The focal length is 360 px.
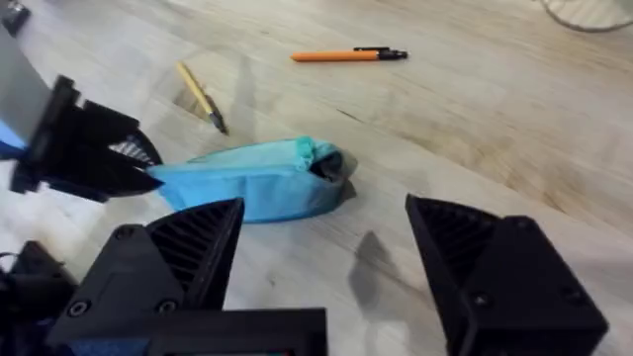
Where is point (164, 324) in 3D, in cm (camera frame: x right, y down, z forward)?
(-4.2, 4.1, 9.7)

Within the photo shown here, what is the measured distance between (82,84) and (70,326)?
0.624 meters

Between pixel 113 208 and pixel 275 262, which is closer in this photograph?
pixel 275 262

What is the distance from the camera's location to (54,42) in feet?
2.135

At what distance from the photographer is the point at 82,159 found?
332mm

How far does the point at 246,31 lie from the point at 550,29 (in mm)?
367

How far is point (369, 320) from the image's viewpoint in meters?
0.367

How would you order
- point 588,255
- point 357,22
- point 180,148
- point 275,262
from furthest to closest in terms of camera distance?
point 180,148, point 357,22, point 275,262, point 588,255

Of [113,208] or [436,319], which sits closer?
[436,319]

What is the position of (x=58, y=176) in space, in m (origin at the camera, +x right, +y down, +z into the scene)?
(-0.233, 0.003, 0.321)

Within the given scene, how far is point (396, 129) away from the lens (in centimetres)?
39.8

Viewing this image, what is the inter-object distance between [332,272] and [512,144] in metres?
0.224

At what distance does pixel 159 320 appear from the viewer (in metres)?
0.099

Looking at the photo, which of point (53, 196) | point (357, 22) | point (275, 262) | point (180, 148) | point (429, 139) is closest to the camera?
point (429, 139)

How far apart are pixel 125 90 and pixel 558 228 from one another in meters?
0.595

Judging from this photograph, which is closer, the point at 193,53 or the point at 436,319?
the point at 436,319

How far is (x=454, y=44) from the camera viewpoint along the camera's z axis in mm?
398

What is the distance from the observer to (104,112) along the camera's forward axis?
355mm

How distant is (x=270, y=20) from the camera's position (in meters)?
0.494

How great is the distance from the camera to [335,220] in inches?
15.76

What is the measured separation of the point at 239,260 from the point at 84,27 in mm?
519

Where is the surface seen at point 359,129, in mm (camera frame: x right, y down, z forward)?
(44, -50, 413)

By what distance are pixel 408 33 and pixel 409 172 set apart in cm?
16.7
